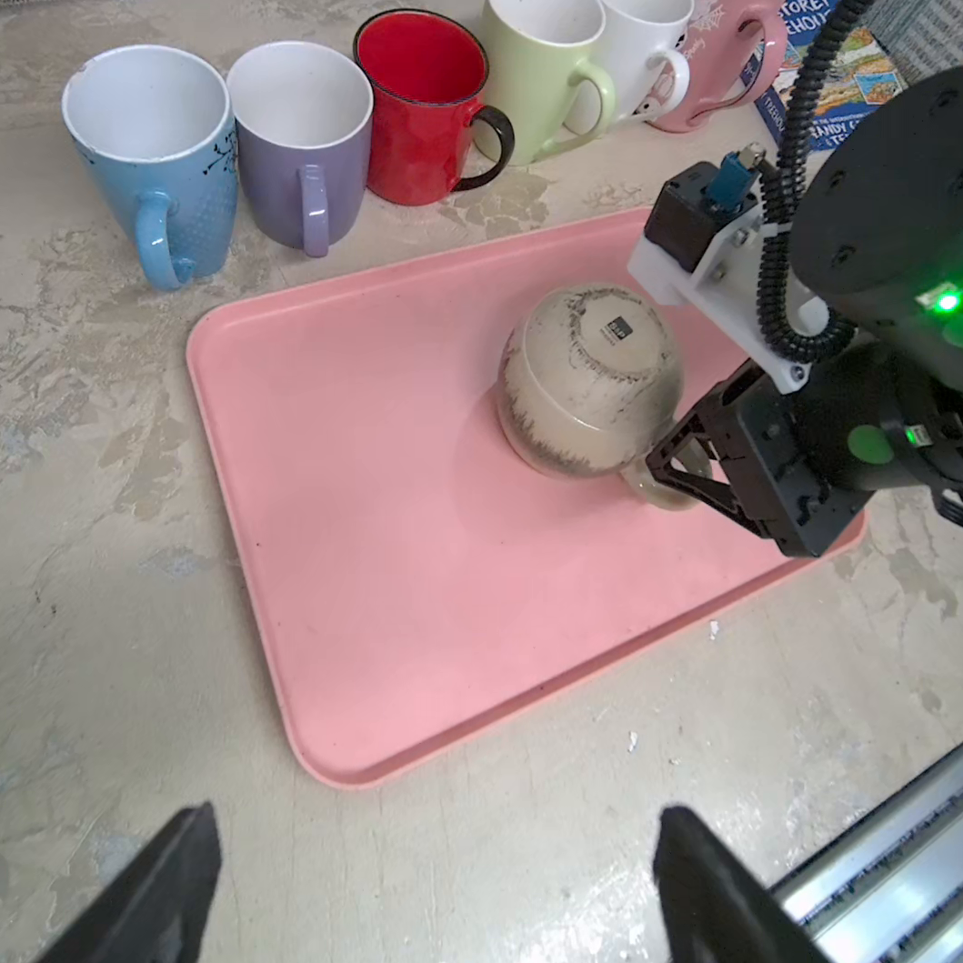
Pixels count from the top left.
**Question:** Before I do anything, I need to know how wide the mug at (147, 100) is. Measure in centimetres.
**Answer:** Approx. 7.5 centimetres

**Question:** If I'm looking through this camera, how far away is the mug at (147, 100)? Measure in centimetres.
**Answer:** Approx. 34.8 centimetres

